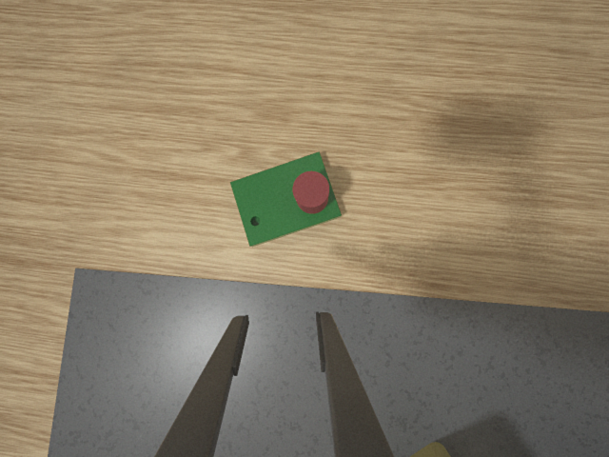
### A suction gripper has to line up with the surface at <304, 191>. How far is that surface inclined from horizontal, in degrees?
about 0°

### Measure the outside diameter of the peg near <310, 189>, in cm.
about 2.6 centimetres

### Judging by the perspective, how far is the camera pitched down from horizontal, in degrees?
about 84°

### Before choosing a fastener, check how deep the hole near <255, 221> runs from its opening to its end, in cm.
about 0.7 centimetres

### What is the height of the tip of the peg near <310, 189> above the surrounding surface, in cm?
about 3.2 centimetres

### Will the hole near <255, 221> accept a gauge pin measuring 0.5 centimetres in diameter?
yep

